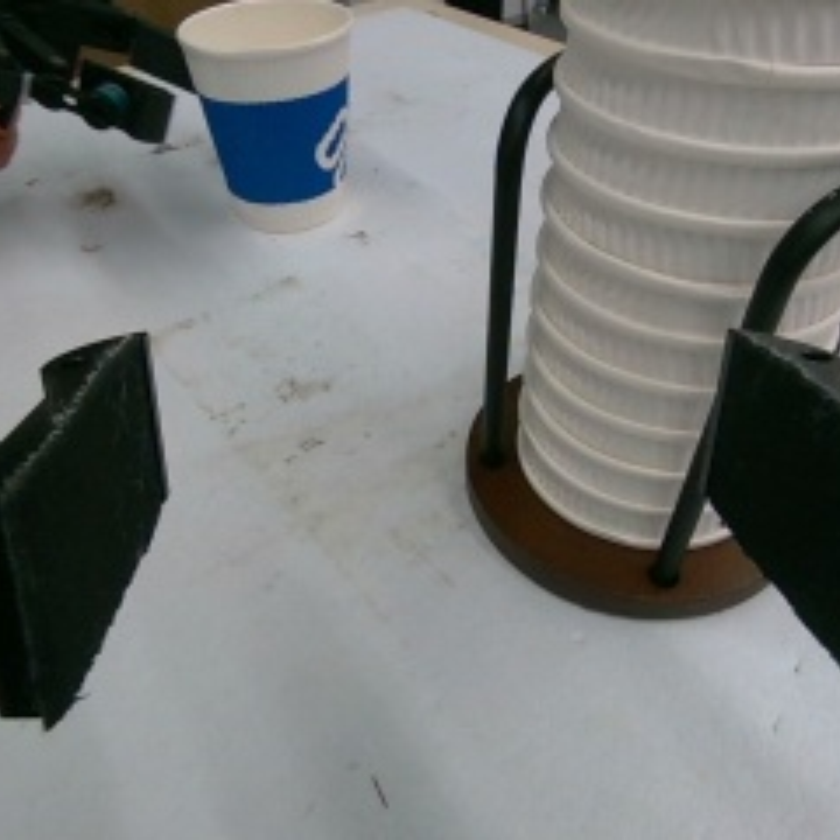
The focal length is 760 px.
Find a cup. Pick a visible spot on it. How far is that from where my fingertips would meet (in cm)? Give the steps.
Where the fingertips would meet: pixel (434, 463), depth ≈ 11.2 cm
Cup: pixel (243, 75), depth ≈ 32.3 cm
Forward = object depth − fingertip depth = 32.3 − 11.2 = 21.1 cm
Right of the fingertips ≈ -6.5 cm
Down from the fingertips ≈ -15.3 cm
Distance = √(forward² + right² + down²) = √(21.1² + (-6.5)² + (-15.3)²) = 26.9 cm
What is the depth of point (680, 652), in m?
0.21
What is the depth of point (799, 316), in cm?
16.6
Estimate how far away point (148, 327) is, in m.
0.33
